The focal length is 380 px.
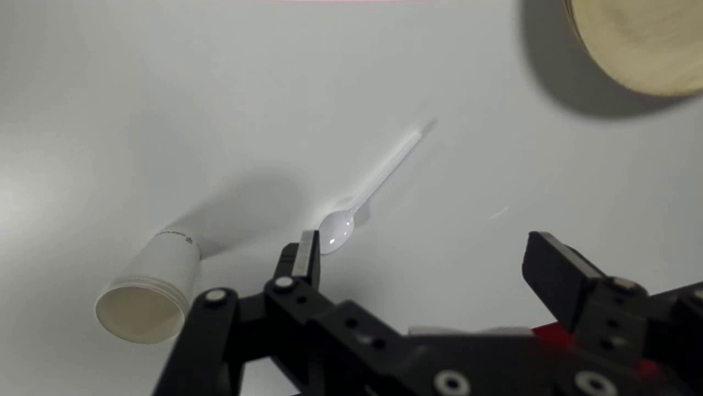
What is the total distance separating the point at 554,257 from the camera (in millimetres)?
136

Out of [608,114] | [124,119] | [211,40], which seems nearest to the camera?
[211,40]

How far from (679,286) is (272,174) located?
564 millimetres

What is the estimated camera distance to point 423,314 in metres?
0.510

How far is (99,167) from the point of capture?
372 mm

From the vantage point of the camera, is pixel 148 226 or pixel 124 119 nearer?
pixel 124 119

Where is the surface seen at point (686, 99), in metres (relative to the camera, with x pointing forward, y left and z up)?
(0.372, -0.337, 0.097)

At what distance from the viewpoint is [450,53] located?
1.102 ft

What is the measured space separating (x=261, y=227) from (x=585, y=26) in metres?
0.354

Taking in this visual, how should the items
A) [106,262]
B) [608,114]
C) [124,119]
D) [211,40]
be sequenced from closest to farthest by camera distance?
[211,40] < [124,119] < [608,114] < [106,262]

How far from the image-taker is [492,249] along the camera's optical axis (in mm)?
458

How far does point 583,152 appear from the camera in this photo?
396 mm

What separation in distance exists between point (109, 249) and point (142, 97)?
0.190 m

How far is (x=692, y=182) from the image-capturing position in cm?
42.6

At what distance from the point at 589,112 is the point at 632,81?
6.2 cm

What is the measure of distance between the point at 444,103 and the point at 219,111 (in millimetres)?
212

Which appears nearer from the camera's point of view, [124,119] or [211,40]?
[211,40]

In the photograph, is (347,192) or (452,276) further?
(452,276)

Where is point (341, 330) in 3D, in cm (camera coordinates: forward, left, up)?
(8.7, 0.1, -3.1)

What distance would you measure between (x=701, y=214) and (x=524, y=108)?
0.286 m

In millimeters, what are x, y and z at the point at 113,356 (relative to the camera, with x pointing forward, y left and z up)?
(514, 317, -216)

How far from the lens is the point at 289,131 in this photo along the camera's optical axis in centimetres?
36.5

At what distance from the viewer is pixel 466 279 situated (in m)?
0.481
